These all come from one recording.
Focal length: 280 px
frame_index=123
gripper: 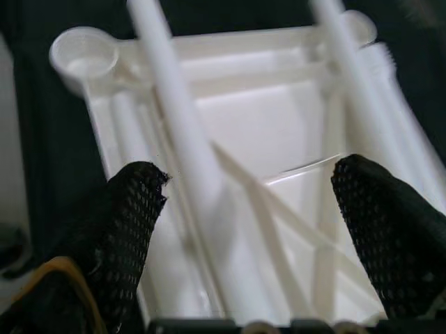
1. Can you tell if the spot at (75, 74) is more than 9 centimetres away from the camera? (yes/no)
yes
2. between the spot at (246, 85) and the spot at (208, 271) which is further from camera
the spot at (246, 85)
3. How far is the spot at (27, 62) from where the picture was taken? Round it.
24 centimetres
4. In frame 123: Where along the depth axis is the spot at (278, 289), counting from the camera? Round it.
21 centimetres
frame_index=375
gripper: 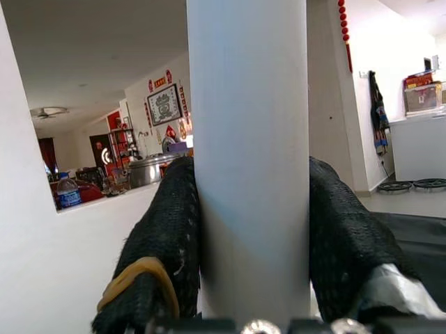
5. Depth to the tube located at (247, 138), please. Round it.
7 centimetres
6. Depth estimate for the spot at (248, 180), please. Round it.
7 centimetres
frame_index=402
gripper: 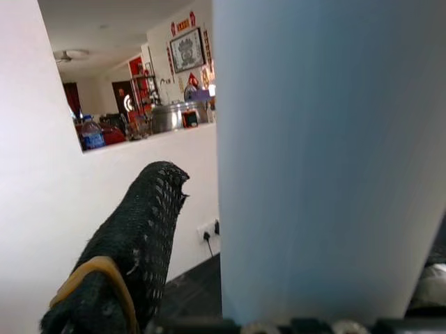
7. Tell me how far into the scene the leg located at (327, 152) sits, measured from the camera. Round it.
4 centimetres
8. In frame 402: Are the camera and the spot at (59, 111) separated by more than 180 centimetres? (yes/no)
no
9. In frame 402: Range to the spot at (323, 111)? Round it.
4 centimetres
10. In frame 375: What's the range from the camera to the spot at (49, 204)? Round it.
91 centimetres
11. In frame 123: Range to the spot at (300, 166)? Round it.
24 centimetres
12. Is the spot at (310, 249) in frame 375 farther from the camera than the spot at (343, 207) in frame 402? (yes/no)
yes
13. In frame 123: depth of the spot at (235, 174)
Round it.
23 centimetres
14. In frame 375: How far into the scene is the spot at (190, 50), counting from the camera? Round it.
7 centimetres
